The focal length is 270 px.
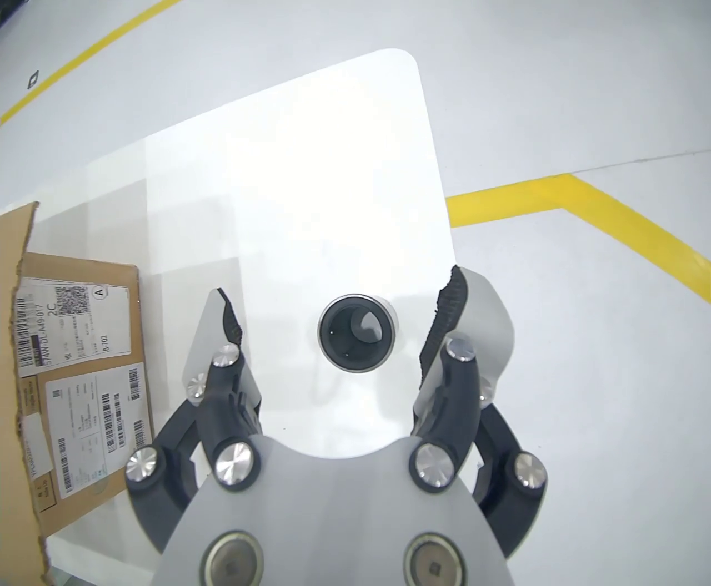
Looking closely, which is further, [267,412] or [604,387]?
[604,387]

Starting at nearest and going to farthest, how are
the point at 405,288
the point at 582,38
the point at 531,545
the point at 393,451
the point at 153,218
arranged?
1. the point at 393,451
2. the point at 405,288
3. the point at 153,218
4. the point at 531,545
5. the point at 582,38

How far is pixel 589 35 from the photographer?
0.749 m

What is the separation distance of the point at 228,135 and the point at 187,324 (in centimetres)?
21.2

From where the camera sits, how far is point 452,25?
0.876 m

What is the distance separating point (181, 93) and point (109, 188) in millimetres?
1194

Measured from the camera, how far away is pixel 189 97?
1134 mm

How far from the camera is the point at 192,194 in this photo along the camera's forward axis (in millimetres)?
292

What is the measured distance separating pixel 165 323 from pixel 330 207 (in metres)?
0.223

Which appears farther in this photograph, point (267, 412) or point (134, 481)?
point (267, 412)

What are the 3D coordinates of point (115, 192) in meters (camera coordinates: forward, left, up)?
(0.324, 0.299, 0.113)

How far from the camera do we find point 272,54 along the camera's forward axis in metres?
1.058

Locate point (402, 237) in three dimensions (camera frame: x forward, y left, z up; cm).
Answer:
(22.7, -4.7, 3.7)

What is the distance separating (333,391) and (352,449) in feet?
0.174

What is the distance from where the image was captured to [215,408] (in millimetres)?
71

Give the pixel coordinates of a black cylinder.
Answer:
[359,339]

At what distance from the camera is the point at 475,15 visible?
859 millimetres

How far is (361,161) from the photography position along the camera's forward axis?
24.3 cm
